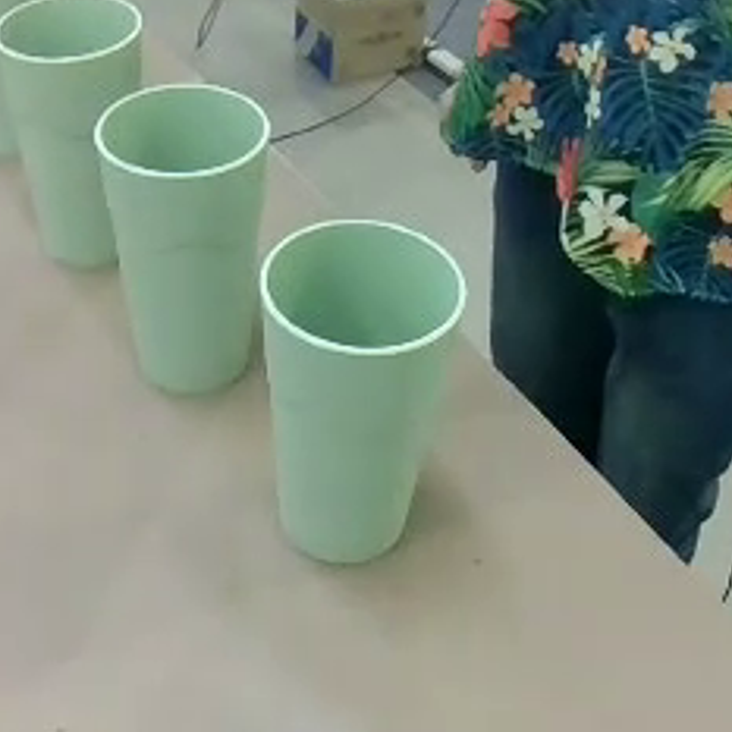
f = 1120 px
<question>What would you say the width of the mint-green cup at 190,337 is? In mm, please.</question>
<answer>72</answer>
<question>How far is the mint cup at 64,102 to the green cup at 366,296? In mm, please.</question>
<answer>230</answer>
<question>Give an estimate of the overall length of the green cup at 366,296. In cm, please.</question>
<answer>17.0</answer>
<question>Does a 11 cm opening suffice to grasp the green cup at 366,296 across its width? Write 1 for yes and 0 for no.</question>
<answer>1</answer>
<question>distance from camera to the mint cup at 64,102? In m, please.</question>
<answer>0.621</answer>
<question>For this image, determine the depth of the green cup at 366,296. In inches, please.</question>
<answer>20.6</answer>
